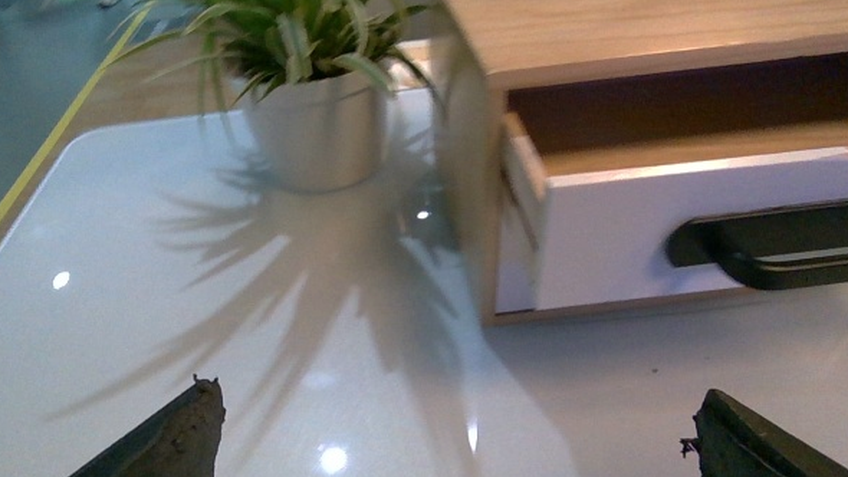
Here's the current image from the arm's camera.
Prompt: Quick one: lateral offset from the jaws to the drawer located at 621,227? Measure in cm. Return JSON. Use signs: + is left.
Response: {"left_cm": -9.5}

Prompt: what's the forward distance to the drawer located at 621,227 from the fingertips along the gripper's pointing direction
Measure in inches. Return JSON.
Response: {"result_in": 6.7}

